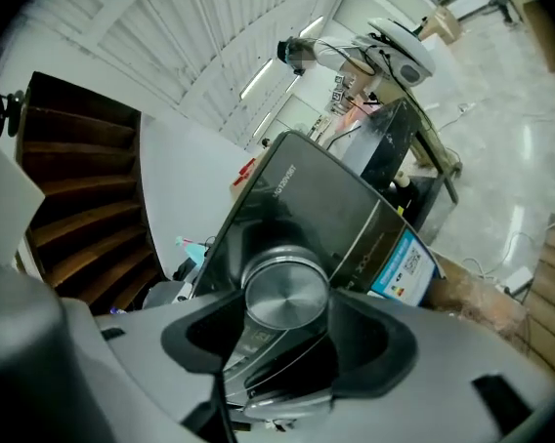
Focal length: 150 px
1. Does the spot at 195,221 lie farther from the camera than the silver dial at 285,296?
yes
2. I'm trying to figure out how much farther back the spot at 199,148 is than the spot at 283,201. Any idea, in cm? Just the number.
127.0
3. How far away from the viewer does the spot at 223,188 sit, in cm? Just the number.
150.1
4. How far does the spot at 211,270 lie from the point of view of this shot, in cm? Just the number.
10.9
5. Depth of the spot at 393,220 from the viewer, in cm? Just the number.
10.8
